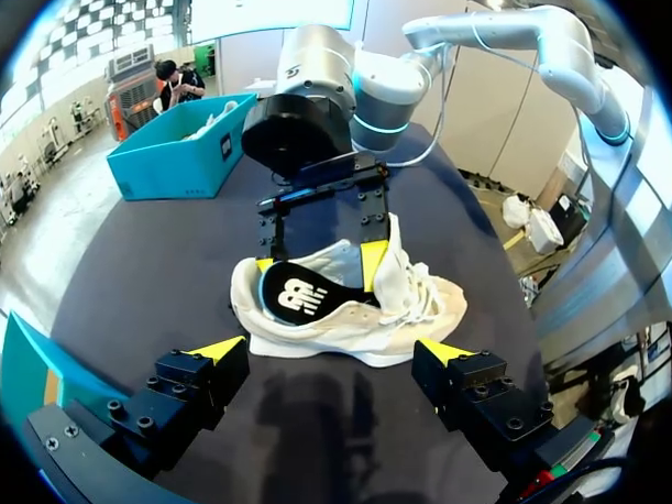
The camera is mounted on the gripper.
Measured in 3D, the distance from the surface at (453, 157) to the tongue @ (397, 259) is 241.5 cm.
The distance between the camera and the tongue @ (397, 259) comes out to 17.4 cm.
Weighing the surface at (399, 324) against the surface at (262, 72) for camera distance, the nearer is the surface at (399, 324).
In this photo, of the surface at (431, 351) and the surface at (477, 245), the more distant one is the surface at (477, 245).
